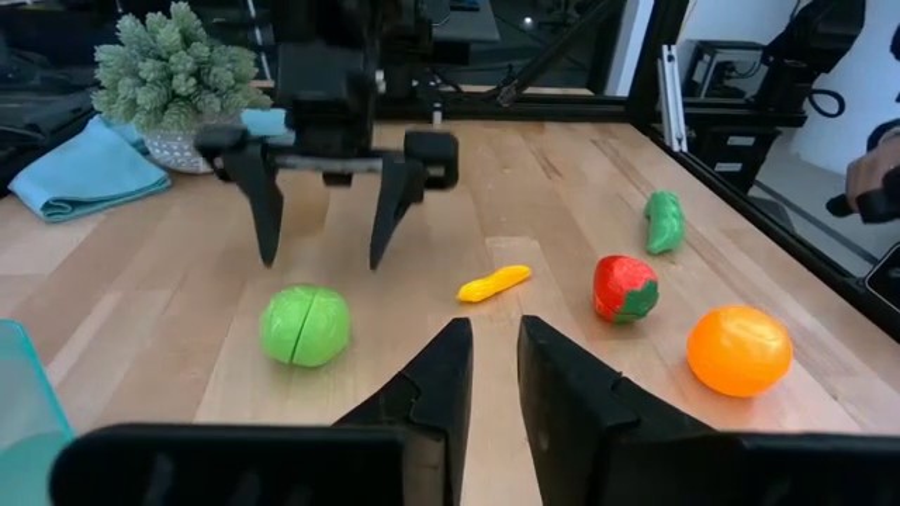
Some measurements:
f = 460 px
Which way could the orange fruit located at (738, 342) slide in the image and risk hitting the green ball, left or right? left
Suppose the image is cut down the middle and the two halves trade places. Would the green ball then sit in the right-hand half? yes
